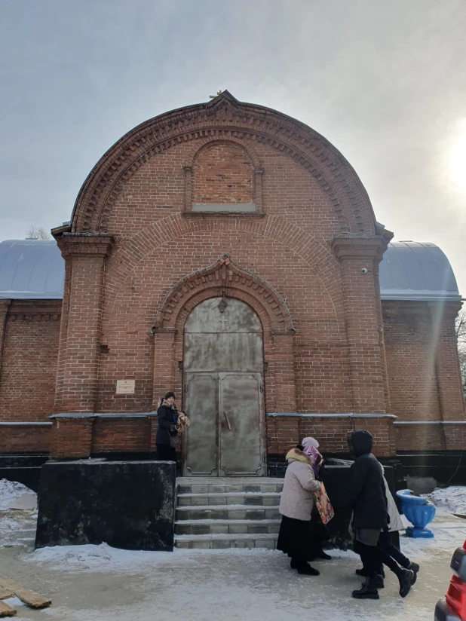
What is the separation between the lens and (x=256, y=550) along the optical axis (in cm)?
648

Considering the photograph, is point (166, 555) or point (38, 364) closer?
point (166, 555)

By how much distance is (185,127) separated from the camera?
10539 millimetres

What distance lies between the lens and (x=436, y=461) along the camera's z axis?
12.7 metres

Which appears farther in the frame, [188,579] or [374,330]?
[374,330]

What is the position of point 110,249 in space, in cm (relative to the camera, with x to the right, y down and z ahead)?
(-253, -125, 969)

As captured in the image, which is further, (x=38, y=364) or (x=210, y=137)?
(x=38, y=364)

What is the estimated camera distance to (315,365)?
367 inches

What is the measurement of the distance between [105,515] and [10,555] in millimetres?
1301

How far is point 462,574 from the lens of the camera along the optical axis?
2.84 meters

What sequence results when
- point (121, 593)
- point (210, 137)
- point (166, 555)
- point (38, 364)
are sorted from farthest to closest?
point (38, 364)
point (210, 137)
point (166, 555)
point (121, 593)

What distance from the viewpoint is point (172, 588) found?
498 cm

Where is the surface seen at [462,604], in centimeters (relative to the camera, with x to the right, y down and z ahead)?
(135, 173, 277)

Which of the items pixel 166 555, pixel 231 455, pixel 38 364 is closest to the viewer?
pixel 166 555

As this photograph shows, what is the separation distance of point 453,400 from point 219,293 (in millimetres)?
8006

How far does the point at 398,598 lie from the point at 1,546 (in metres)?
5.44

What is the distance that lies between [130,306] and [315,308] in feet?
12.3

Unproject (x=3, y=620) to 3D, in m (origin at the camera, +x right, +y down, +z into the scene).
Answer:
(-2.07, 2.79, 4.23)

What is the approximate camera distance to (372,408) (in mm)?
9008

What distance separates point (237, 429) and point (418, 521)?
3.42 m

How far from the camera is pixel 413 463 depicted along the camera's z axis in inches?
500

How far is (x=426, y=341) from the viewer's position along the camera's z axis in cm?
1383

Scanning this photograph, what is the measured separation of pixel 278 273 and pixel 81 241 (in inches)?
161
